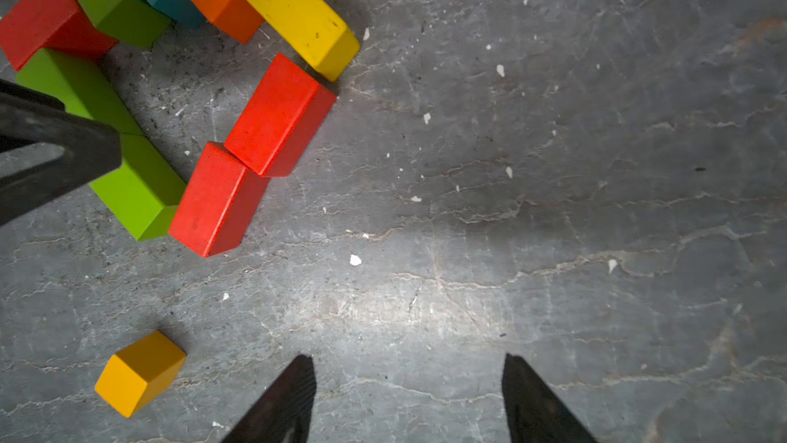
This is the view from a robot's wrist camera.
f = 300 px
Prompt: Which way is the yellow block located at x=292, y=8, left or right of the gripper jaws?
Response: left

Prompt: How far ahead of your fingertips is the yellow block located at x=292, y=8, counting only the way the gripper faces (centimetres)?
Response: about 12.6 centimetres

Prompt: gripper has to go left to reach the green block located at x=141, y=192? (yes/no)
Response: yes

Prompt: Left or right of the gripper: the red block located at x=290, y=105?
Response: left

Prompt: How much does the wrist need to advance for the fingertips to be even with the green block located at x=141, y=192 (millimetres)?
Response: about 100 millimetres

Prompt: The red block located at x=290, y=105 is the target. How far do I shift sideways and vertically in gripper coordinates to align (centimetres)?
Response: 7.0 centimetres left / 5.6 centimetres up

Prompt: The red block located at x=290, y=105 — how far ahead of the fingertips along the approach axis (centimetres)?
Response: about 10.7 centimetres

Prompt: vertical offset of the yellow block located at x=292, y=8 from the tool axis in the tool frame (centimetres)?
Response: 10.1 centimetres up

